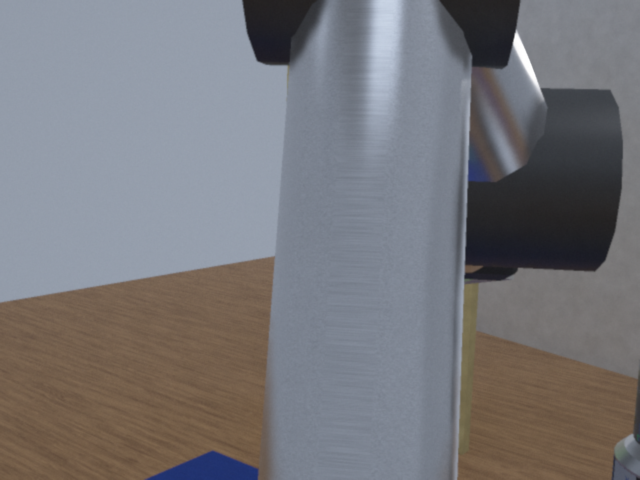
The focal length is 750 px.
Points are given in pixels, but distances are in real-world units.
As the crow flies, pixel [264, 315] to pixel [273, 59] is 4.262 meters.
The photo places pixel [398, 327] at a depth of 0.209 meters.
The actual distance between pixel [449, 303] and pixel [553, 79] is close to 3.800 meters.
